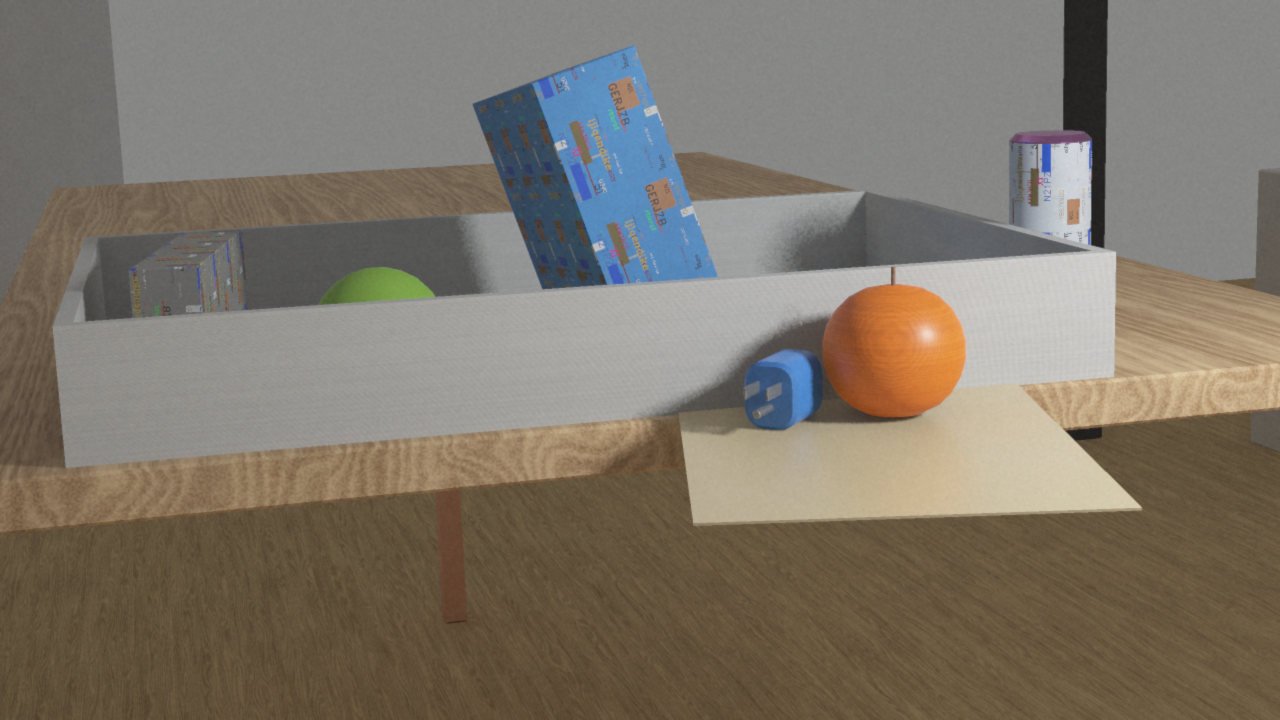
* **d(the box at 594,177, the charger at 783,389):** 0.6 ft
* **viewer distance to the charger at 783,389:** 3.3 ft
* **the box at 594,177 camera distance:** 3.6 ft
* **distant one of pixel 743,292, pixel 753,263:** pixel 753,263
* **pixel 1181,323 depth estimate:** 4.2 ft
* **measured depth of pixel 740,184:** 7.6 ft
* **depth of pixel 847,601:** 10.5 ft
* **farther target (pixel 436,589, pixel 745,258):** pixel 436,589
